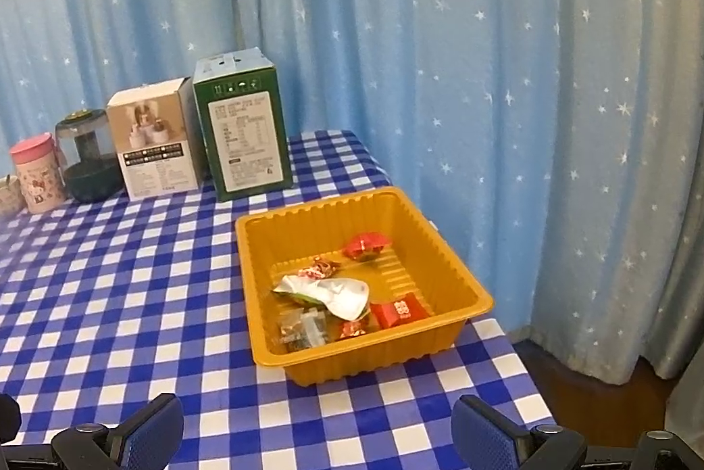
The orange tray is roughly 21 centimetres across.
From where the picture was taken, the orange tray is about 47 centimetres away.
